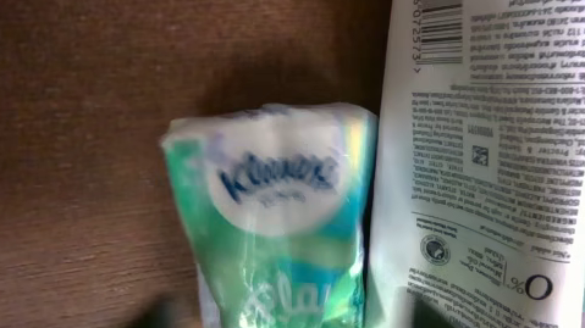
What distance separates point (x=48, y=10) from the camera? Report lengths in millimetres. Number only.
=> 113
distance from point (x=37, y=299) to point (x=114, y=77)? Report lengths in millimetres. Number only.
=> 78
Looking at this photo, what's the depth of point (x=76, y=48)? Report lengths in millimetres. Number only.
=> 116
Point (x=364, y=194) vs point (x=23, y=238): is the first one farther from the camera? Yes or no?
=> No.
